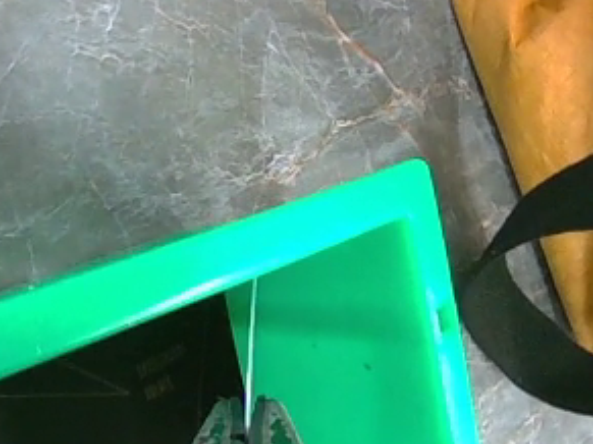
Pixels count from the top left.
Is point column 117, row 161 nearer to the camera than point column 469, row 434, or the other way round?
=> point column 469, row 434
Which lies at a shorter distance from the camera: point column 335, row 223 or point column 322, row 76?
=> point column 335, row 223
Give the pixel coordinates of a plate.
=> No plate in this image.
